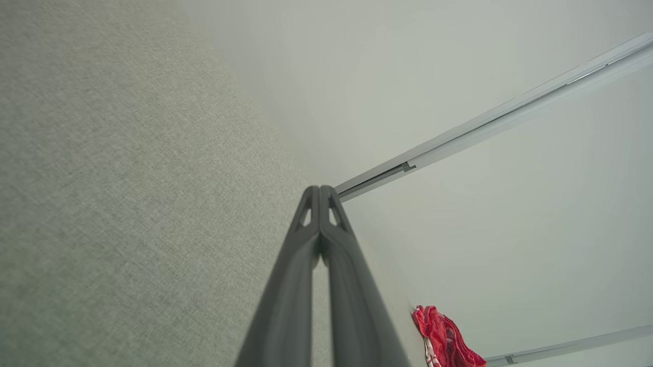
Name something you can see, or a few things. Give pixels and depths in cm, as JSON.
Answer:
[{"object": "small garment", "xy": [446, 341], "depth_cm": 53.1}]

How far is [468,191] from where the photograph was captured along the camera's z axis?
2.422 feet

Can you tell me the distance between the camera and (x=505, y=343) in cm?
103.5

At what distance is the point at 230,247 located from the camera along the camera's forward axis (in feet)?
0.686

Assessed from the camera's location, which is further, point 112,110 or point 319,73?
point 319,73

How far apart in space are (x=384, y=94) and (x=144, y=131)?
570mm

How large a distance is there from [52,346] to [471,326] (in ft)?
4.236

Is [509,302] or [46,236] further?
[509,302]

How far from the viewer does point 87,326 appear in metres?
0.120

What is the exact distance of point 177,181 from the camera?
0.197 meters

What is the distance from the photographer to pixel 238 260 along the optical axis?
21.0 centimetres

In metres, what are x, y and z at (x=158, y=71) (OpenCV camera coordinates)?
(-0.159, -0.099, 0.235)

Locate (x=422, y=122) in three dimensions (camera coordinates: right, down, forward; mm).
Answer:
(259, -142, 666)

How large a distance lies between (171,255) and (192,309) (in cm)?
3.9

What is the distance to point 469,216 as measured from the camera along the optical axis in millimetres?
777

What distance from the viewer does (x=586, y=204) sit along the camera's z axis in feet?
2.283

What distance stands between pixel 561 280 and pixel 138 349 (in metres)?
1.191

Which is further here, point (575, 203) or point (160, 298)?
point (575, 203)
